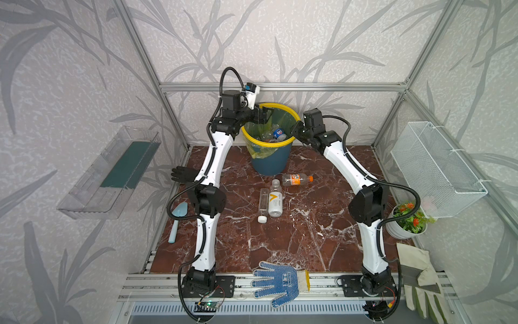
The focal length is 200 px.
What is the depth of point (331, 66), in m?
0.922
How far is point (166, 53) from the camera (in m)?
0.865
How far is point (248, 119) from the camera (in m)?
0.763
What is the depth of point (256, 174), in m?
1.102
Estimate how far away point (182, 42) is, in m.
0.836
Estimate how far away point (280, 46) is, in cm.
85.3
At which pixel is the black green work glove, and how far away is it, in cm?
(183, 174), 108.2 cm
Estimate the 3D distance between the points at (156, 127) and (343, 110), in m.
0.989
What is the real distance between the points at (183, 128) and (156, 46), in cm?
44.4
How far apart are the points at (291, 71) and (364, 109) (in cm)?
47.4
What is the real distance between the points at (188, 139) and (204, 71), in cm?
46.9
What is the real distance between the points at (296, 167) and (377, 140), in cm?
55.4
